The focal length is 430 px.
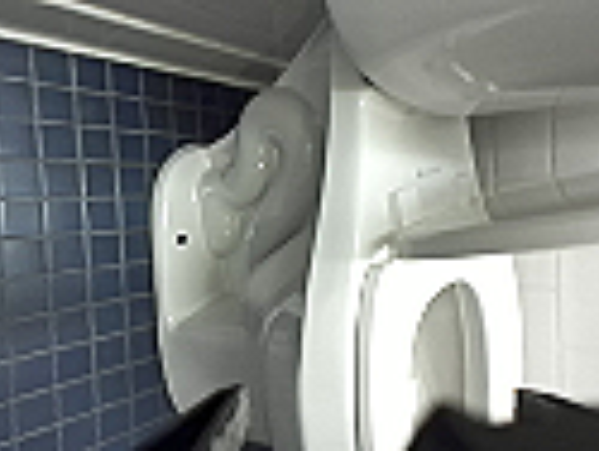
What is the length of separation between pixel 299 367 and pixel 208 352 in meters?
0.237

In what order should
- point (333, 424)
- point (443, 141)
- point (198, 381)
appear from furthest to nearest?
point (198, 381), point (443, 141), point (333, 424)

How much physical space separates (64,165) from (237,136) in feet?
0.825

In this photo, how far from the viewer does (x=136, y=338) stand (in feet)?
2.220

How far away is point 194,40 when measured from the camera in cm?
67.8

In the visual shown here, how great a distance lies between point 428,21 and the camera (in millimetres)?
311

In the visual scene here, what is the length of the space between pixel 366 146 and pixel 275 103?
0.717 feet

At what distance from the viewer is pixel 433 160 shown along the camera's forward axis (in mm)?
482

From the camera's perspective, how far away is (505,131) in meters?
0.648

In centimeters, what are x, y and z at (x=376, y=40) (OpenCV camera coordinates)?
(6.0, -14.5, 34.1)

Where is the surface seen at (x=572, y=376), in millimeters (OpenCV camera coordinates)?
(383, 212, 597)

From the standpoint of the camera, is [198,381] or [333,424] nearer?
[333,424]

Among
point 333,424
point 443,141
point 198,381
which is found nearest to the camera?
point 333,424

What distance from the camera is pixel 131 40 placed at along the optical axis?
0.640 m

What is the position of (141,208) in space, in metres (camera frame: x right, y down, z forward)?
(-0.256, -0.027, 0.694)

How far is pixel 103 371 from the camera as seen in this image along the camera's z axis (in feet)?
2.087

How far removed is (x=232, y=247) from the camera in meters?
0.710

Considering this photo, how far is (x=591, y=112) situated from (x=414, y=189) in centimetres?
32.4

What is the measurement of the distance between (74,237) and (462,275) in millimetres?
529

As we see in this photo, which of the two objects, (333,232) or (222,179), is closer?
(333,232)

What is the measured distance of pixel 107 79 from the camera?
0.669 m

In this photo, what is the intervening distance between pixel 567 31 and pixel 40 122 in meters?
0.624

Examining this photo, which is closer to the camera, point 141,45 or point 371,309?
point 371,309
